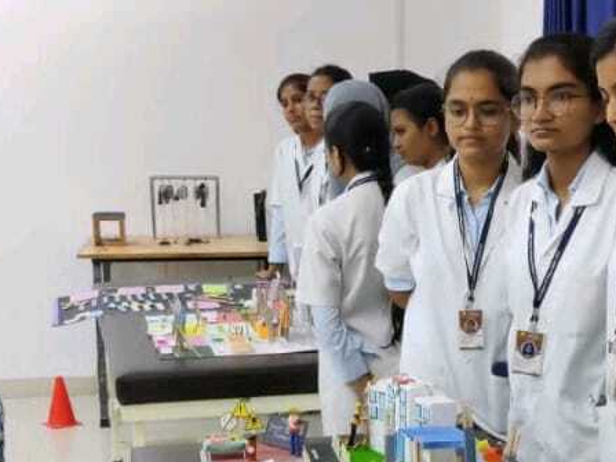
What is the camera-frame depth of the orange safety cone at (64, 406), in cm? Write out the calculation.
Edge pixels: (54, 376), (71, 428)
True size across the line of sight ≈ 24.5 cm
Size in the image = √((71 − 54)² + (428 − 376)²) = 55 px
Focal length ≈ 1220 px
Depth = focal length × true size / size in the image = 1220 × 24.5 / 55 = 543.5 cm
